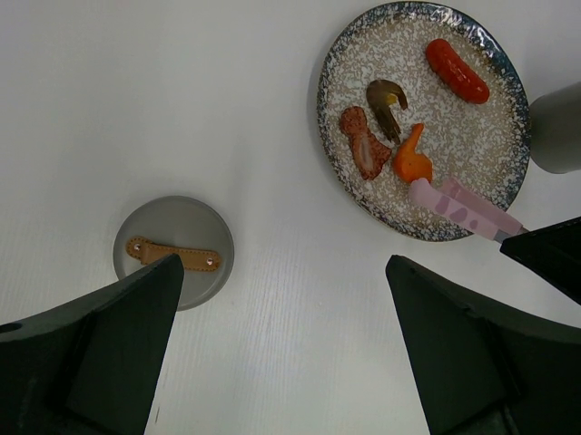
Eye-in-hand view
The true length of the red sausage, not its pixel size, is nine centimetres.
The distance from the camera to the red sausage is thirty-nine centimetres.
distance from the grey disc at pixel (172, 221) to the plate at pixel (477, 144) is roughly thirty-six centimetres
